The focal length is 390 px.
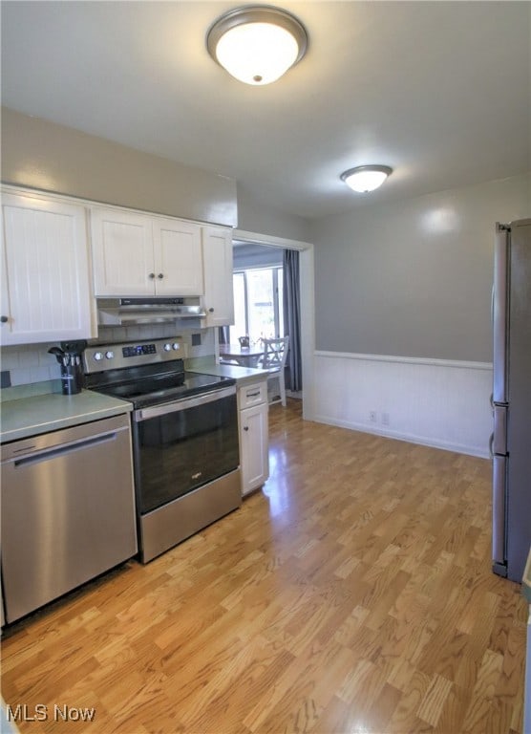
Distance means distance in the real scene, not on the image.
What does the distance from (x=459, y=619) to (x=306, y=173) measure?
2.96 metres

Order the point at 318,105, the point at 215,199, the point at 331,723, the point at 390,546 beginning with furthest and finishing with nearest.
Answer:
the point at 215,199 → the point at 390,546 → the point at 318,105 → the point at 331,723

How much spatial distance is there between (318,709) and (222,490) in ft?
4.65

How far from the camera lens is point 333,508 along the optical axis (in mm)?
2809

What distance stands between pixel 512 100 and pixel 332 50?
109 centimetres

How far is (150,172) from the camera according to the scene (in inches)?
99.1

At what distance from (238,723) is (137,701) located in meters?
0.40

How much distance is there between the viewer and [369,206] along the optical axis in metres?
4.03

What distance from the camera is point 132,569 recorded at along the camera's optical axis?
2.22 meters

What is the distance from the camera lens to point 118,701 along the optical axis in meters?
1.47

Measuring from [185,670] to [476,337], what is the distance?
10.9ft

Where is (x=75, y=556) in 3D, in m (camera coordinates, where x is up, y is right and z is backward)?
(-0.95, -0.95, -1.95)

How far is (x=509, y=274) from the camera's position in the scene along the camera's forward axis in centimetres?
189

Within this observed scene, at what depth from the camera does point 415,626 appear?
1779 mm

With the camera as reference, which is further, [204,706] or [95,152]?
[95,152]

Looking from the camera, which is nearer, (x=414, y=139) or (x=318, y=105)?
(x=318, y=105)

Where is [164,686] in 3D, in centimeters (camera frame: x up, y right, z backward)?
(-126, -40, -153)

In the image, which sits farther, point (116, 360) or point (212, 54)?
point (116, 360)

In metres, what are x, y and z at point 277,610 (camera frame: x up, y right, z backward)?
(-1.19, 0.06, -1.90)

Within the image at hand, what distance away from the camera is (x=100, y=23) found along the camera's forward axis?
1396 millimetres

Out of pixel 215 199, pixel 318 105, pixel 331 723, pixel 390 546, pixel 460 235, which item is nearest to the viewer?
pixel 331 723

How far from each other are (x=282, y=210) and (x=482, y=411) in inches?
109

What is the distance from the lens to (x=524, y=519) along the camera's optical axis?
6.49 ft
